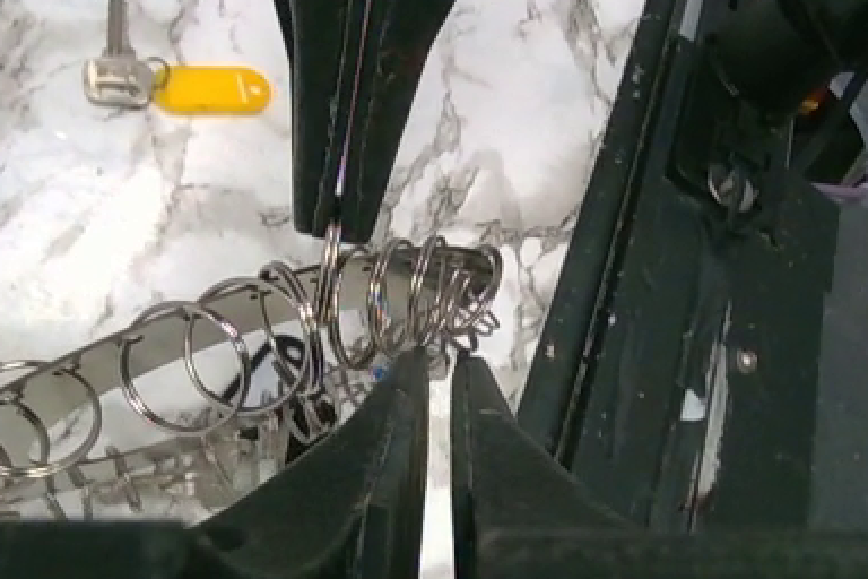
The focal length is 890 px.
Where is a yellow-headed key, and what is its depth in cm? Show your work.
Position in the image: (188, 91)
Opposite edges: (157, 90), (270, 90)
Apparent span = 270 - 157 = 113 px
Physical span ≈ 4.5 cm
Depth = focal length · physical span / apparent span = 890 · 4.5 / 113 = 35.4 cm
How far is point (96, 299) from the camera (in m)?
0.31
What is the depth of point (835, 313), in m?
0.48
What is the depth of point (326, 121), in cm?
12.8
